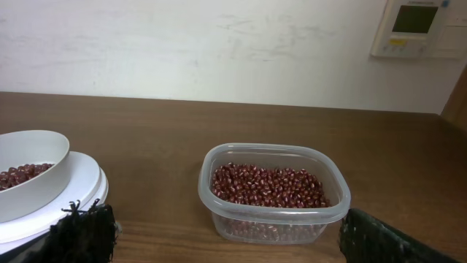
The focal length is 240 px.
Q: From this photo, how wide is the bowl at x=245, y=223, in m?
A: 0.154 m
